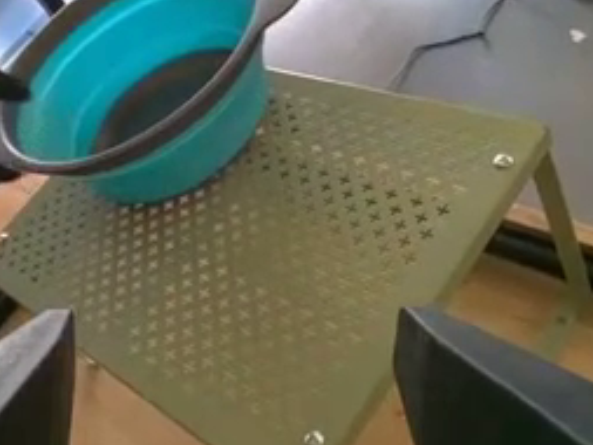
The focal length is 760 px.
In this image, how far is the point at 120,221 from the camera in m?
0.491

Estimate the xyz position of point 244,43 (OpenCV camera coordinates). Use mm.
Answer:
(-30, -99, 416)

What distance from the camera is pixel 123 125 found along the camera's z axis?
538 mm

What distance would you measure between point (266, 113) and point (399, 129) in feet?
0.311

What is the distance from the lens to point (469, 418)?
89mm

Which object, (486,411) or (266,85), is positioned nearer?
(486,411)

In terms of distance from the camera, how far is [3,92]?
1.185 feet

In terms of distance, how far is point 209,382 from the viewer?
39.1cm

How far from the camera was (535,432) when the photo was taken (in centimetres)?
7.7

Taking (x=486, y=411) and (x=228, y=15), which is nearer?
(x=486, y=411)

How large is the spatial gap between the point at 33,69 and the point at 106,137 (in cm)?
7.1

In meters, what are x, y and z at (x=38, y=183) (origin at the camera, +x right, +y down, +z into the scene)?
(-0.293, -0.044, 0.825)

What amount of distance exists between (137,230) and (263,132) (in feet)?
0.337

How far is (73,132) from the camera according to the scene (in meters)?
0.523

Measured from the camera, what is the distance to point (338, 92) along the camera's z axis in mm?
483

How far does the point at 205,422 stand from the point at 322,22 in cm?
206.9

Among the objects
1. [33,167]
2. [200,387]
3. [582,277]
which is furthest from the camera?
[582,277]
